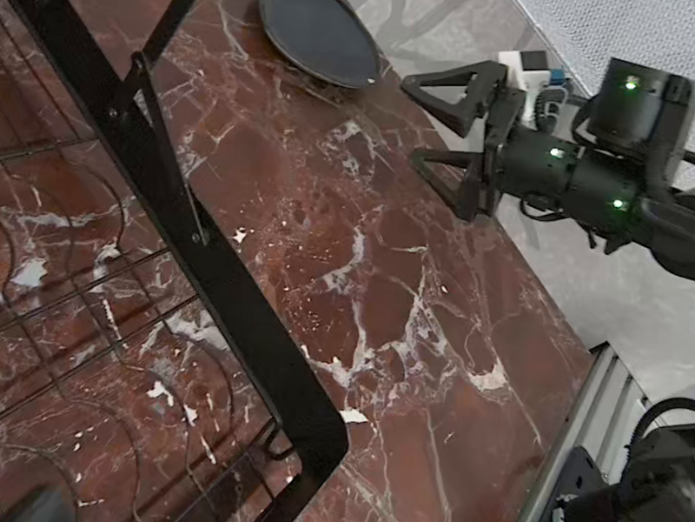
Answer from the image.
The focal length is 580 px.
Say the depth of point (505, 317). 0.672 m
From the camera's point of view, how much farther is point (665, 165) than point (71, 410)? 0.081 m
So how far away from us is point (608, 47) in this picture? 0.661 m
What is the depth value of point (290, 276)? 0.492 m
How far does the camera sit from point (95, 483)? 0.334 m
